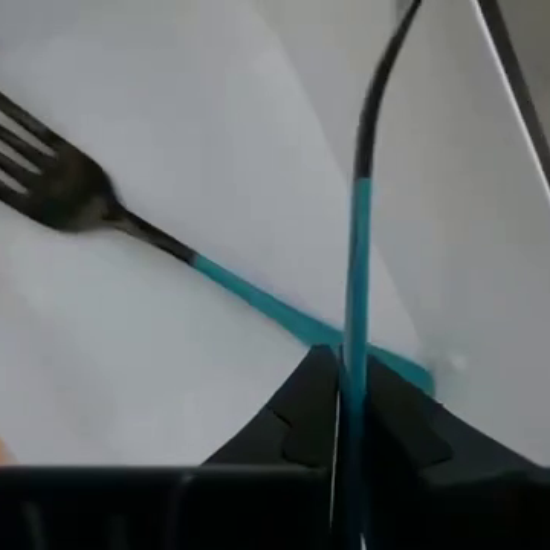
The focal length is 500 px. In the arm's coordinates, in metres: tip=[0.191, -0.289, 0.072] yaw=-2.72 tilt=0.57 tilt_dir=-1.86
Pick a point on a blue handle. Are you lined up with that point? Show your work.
Blue handle: pixel (300, 323)
Where the gripper would land: (246, 340)
Error right in the picture ≈ 0.020 m
Error up in the picture ≈ 0.006 m
Picture right, in the arm's axes = (cos(yaw), sin(yaw)) = (cos(-2.72), sin(-2.72)) = (-0.912, -0.409)
Picture up, in the arm's axes = (-sin(yaw), cos(yaw)) = (0.409, -0.912)
Move = error right × picture right + error up × picture up = 0.020 × (-0.912, -0.409) + 0.006 × (0.409, -0.912) = (-0.016, -0.014) m
Target = tip + move = (0.191, -0.289) + (-0.016, -0.014) = (0.175, -0.303) m
Distance to move = √((-0.016)² + (-0.014)²) = 0.021 m
Lined up (within 0.02 m)? 0.021 ≥ 0.02, so no
